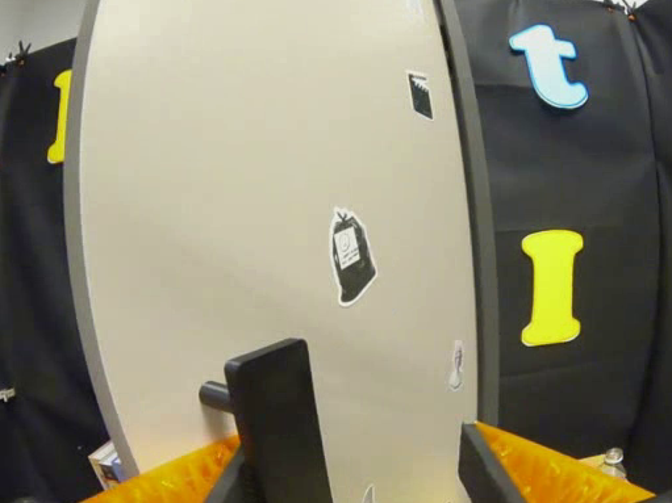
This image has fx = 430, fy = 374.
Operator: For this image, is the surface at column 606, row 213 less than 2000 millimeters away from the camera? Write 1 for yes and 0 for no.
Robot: 1
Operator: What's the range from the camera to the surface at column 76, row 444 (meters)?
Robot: 0.949 meters.
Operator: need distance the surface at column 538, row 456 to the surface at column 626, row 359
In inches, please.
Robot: 46.5 inches.
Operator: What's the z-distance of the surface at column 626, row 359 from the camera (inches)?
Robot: 38.5 inches.
